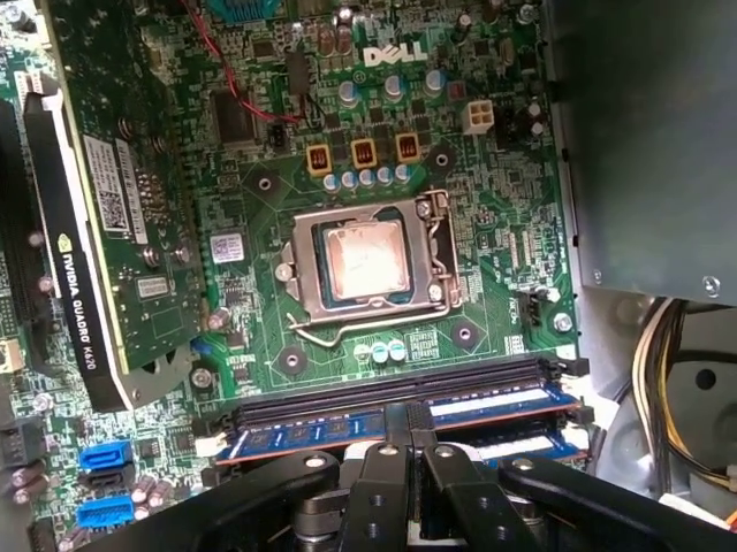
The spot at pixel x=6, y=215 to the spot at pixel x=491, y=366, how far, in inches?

8.1 in

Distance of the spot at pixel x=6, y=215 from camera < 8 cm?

No

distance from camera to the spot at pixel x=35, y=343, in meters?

0.183 m

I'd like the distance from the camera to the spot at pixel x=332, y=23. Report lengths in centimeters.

18.7 cm

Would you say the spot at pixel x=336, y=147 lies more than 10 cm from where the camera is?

Yes

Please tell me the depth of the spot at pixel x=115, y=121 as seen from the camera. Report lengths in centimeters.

13.7 cm

